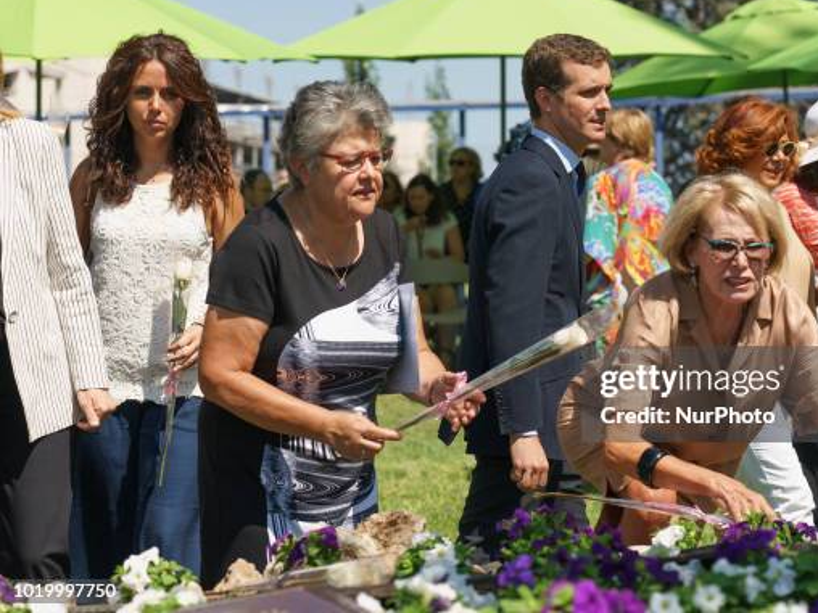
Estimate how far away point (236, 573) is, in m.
5.458
